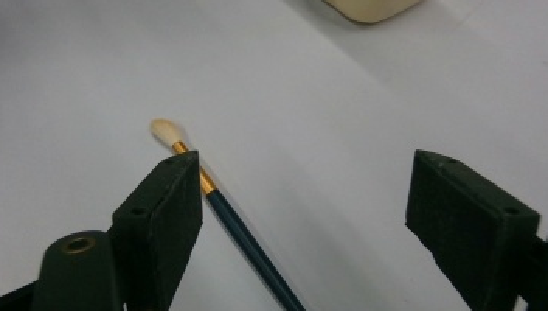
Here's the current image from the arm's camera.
Question: I'd like to know which is nearer the camera: the paintbrush at (235, 223) or the surface at (90, 251).
Answer: surface at (90, 251)

Question: When you look at this photo, can you tell me which of the two, the surface at (388, 300) or the surface at (440, 98), is positioned farther away from the camera that took it?
Answer: surface at (440, 98)

Question: What depth would a depth sensor at the camera report for the surface at (169, 168), in centimetres? Digits only.
Answer: 8.7

